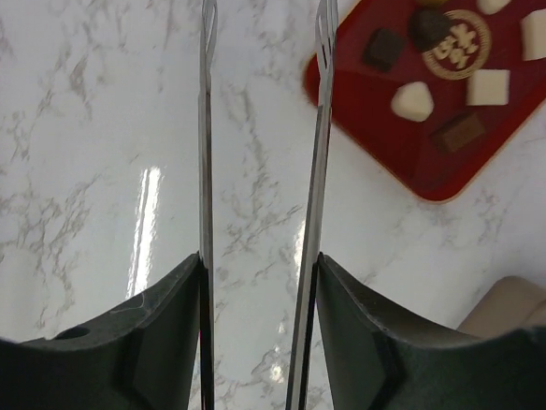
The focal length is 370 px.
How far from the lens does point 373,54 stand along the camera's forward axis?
296 millimetres

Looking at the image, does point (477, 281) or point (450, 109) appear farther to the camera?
point (477, 281)

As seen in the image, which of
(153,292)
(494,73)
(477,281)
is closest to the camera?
(153,292)

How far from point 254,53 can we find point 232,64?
21mm

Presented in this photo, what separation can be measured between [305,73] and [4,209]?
29.6cm

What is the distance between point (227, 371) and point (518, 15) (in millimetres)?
400

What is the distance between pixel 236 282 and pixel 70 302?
0.158 meters

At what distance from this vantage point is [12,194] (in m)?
0.323

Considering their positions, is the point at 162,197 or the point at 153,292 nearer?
the point at 153,292

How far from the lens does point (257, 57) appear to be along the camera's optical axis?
312 millimetres

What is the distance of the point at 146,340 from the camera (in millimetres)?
72

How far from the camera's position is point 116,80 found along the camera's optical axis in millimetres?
313

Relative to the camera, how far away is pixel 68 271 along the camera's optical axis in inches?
13.06

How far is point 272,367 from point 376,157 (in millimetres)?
216

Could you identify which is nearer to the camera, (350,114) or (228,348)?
(350,114)

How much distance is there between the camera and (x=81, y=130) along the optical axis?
0.317m

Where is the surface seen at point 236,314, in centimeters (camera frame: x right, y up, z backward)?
(-3.4, -10.1, -33.7)

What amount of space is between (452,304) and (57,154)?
38.4 cm

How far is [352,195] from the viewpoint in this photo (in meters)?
0.326

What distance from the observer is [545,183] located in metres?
0.326

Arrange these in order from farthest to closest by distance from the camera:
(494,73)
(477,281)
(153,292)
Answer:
1. (477,281)
2. (494,73)
3. (153,292)

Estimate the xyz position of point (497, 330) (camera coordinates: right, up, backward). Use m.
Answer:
(0.184, -0.103, -0.299)

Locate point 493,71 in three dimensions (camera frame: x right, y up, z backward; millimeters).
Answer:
(175, 106, -295)
